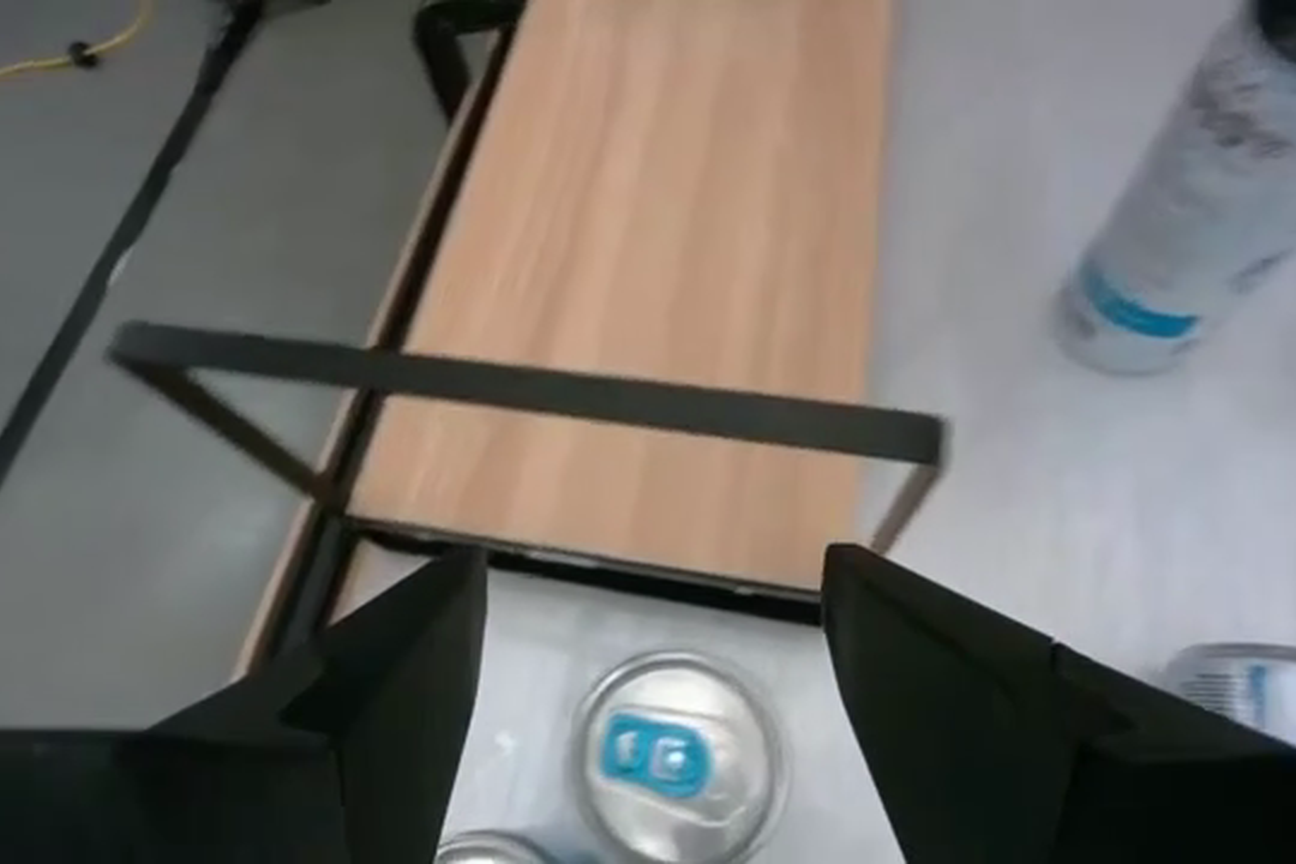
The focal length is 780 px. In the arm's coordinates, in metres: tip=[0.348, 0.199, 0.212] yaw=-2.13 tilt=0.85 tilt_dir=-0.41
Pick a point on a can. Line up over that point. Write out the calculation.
Can: pixel (673, 750)
Going straight down, the gripper lands at: (683, 684)
Error right in the image ≈ -0.003 m
Error up in the image ≈ -0.014 m
Image right, in the arm's axes = (cos(yaw), sin(yaw)) = (cos(-2.13), sin(-2.13)) = (-0.531, -0.848)
Image up, in the arm's axes = (-sin(yaw), cos(yaw)) = (0.848, -0.531)
Move = error right * image right + error up * image up = -0.003 * (-0.531, -0.848) + (-0.014) * (0.848, -0.531) = (-0.010, 0.010) m
Target = tip + move = (0.348, 0.199) + (-0.010, 0.010) = (0.338, 0.209) m
Distance to move = sqrt((-0.010)^2 + 0.010^2) = 0.014 m
Lined up already (within 0.02 m)? 0.014 < 0.02, so yes
